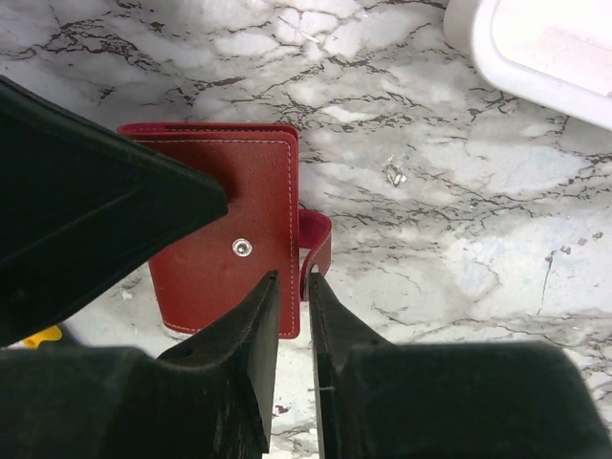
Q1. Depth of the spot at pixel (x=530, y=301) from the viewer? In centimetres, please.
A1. About 21.2 cm.

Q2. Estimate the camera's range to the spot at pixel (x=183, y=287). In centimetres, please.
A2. About 18.3 cm.

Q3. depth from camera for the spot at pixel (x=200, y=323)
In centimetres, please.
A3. About 19.3 cm.

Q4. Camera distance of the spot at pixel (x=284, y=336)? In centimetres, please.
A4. About 18.5 cm.

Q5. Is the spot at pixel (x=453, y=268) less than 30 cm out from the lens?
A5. Yes.

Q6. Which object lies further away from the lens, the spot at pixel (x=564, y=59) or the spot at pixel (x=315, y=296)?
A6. The spot at pixel (x=564, y=59).

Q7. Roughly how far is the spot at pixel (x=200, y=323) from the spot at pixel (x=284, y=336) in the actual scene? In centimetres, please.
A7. About 4.5 cm.

